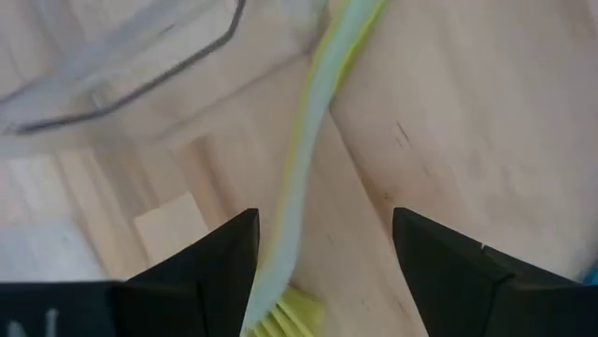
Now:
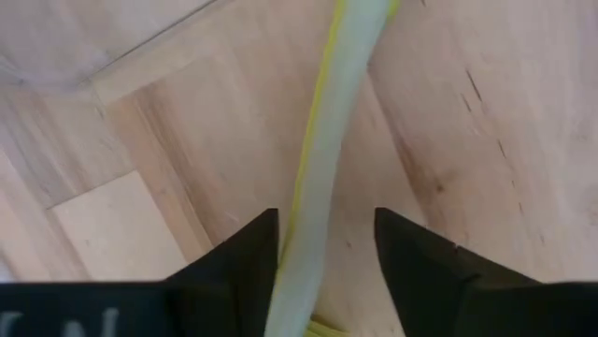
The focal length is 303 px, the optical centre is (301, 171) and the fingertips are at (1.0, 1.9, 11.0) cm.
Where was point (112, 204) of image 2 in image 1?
[173, 215]
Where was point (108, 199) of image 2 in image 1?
[171, 213]
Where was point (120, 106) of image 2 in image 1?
[183, 150]
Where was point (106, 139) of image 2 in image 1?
[172, 171]
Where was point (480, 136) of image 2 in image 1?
[411, 163]
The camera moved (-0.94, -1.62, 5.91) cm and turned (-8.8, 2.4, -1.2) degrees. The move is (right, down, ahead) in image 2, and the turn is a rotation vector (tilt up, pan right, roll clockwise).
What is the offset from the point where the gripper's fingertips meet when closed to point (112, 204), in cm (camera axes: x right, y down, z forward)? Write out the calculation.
Match in image 1: (173, 215)
Lens distortion: small
With the camera's turn undone = (173, 215) rotated by (8.8, -2.4, 1.2) degrees = (159, 166)
Shift in x = 159 - 112 = 47 px
Pixels from centre = 159 - 301 = -142 px
Depth = (focal length · move right - pixels from centre · move ahead) / shift = (303 · (-0.94) - (-142) · 5.91) / 47 = (-284.82 - (-839.22)) / 47 = 554.4 / 47 = 11.8 cm
Right of the camera = (x - centre x) · depth / focal length = (112 - 301) · 11.8 / 303 = -7.4 cm
Down from the camera = (y - centre y) · depth / focal length = (204 - 171) · 11.8 / 303 = 1.3 cm
From the fingertips = (right, down, depth) - fingertips = (-7.4, 1.3, 11.8) - (1.0, 1.9, 11.0) = (-8.4, -0.6, 0.8) cm
Between the fingers? no
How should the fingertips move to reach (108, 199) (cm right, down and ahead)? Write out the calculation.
Match in image 1: (171, 213)
Lens distortion: small
With the camera's turn undone = (171, 213) rotated by (8.8, -2.4, 1.2) degrees = (157, 164)
Shift in x = 157 - 108 = 49 px
Pixels from centre = 157 - 301 = -144 px
Depth = (focal length · move right - pixels from centre · move ahead) / shift = (303 · (-0.94) - (-144) · 5.91) / 49 = (-284.82 - (-851.04)) / 49 = 566.22 / 49 = 11.6 cm
Right of the camera = (x - centre x) · depth / focal length = (108 - 301) · 11.6 / 303 = -7.4 cm
Down from the camera = (y - centre y) · depth / focal length = (199 - 171) · 11.6 / 303 = 1.1 cm
From the fingertips = (right, down, depth) - fingertips = (-7.4, 1.1, 11.6) - (1.0, 1.9, 11.0) = (-8.4, -0.8, 0.6) cm
Between the fingers? no
